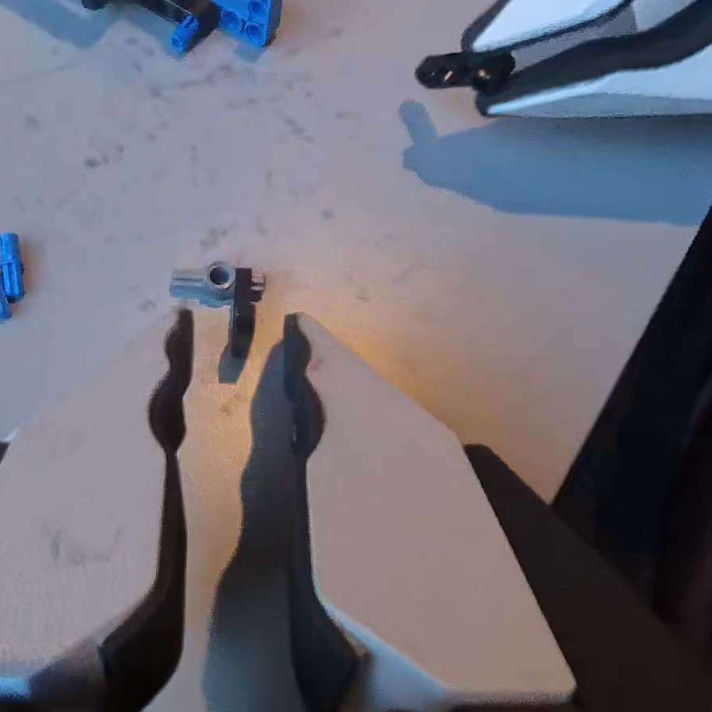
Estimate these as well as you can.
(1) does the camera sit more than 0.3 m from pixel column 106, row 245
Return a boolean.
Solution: False
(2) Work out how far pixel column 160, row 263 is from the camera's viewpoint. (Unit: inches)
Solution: 6.3
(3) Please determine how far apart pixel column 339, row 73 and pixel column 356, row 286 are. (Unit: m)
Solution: 0.066
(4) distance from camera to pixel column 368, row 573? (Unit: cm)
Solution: 7.6
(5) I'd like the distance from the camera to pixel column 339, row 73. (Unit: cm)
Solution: 19.1
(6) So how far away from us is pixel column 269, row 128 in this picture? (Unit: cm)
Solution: 18.0
